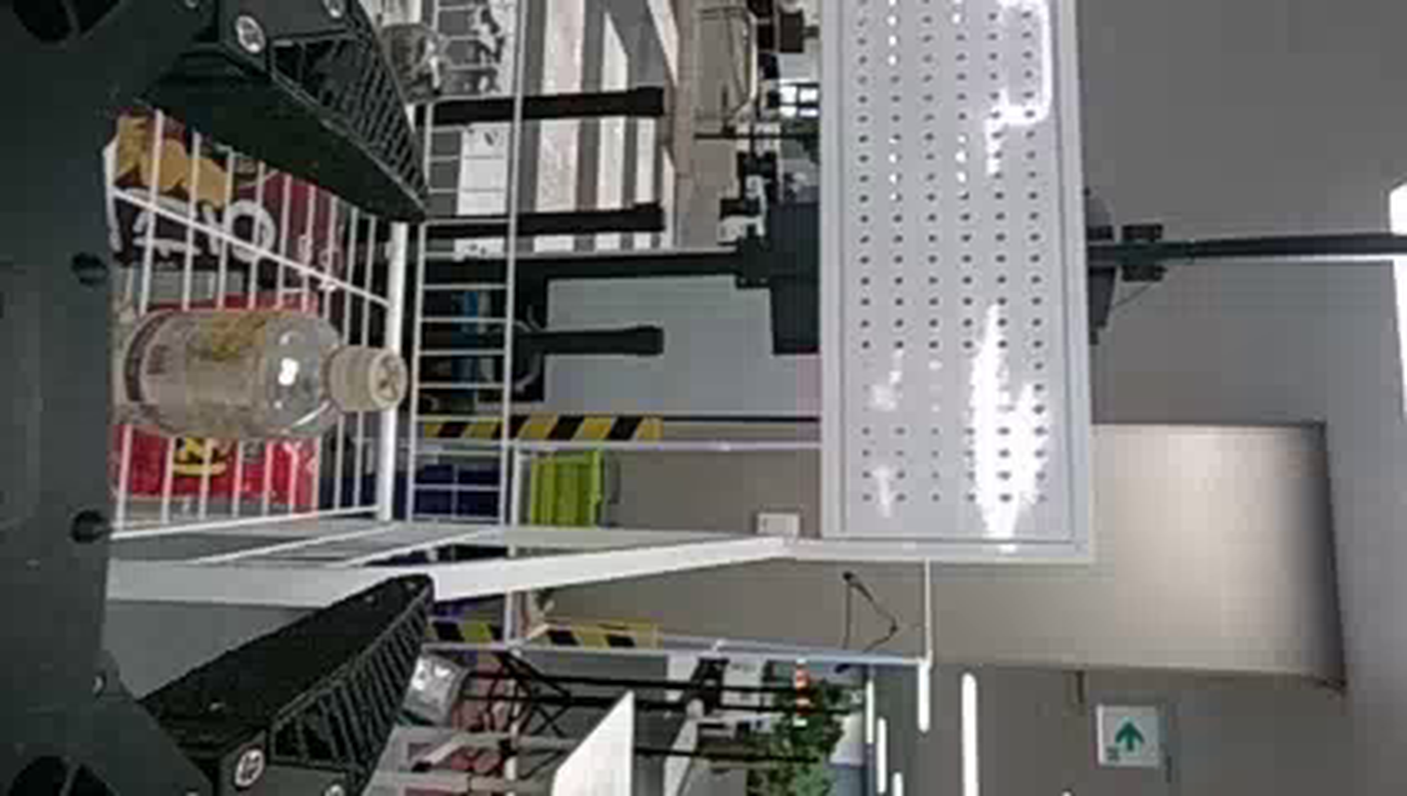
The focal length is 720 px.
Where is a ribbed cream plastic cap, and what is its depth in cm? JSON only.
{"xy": [370, 379], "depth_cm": 33.0}
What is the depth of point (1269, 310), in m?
2.210
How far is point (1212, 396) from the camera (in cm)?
237.3
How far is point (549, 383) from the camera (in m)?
2.327
